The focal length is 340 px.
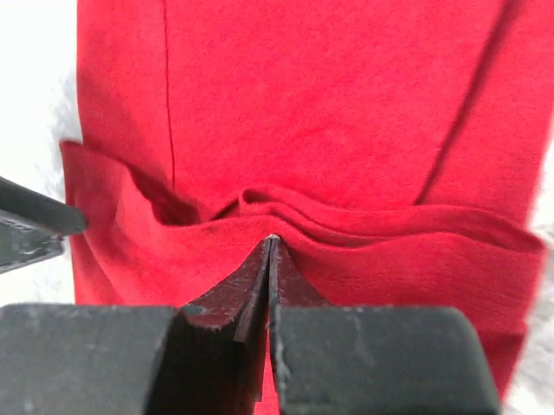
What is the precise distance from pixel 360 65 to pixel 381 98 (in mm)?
17

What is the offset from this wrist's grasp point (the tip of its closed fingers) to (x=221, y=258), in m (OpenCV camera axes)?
(-0.026, 0.008, 0.021)

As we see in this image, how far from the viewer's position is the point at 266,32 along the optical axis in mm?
156

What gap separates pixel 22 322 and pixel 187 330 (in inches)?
0.63

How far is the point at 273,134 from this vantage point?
6.24 inches

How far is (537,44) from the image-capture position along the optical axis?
111 millimetres

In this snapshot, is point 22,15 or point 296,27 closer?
point 296,27

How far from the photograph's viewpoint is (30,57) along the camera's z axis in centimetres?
26.0

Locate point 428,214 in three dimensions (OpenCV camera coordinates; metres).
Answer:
(0.054, 0.003, 0.128)

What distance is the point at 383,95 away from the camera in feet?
0.437

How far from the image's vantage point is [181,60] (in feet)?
0.593

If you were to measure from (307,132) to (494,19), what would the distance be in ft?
0.253

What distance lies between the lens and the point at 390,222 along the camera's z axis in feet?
0.436

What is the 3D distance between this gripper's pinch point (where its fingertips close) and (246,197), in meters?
0.026

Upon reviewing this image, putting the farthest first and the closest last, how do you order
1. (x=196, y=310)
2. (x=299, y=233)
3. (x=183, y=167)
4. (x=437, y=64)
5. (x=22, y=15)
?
(x=22, y=15), (x=183, y=167), (x=299, y=233), (x=437, y=64), (x=196, y=310)

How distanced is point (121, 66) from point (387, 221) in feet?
0.575

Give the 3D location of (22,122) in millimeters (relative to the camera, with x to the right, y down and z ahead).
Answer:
(-216, -69, 278)

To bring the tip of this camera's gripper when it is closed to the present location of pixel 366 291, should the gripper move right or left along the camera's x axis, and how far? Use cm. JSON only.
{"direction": "right", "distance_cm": 4.0}

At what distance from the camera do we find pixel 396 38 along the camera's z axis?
128 mm

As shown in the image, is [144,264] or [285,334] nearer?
[285,334]

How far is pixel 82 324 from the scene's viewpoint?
33 mm

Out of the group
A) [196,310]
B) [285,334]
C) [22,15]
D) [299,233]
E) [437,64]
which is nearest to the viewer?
[285,334]

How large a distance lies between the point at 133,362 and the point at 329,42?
0.470ft

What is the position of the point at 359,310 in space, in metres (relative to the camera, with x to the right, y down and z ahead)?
(0.008, 0.010, 0.034)

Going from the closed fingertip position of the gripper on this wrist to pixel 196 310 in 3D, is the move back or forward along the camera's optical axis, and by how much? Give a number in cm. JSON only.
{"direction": "back", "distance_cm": 7.5}

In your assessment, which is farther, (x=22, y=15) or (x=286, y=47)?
(x=22, y=15)
